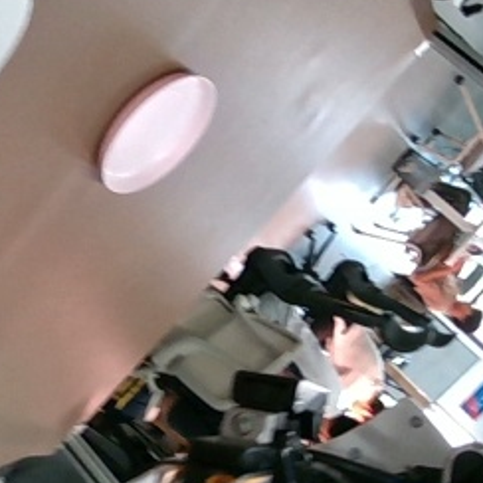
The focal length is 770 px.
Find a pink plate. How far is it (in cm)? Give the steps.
Pixel: (157, 131)
Edge pixels: (103, 182), (205, 80)
Size in the image = sqrt((205 - 103)**2 + (182 - 80)**2) = 144 px
True size ~ 18.0 cm
Distance from the camera = focal length * true size / size in the image = 770 * 18.0 / 144 = 96.2 cm
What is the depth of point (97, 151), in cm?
92.4
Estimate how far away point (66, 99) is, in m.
0.800
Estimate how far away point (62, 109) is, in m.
0.809
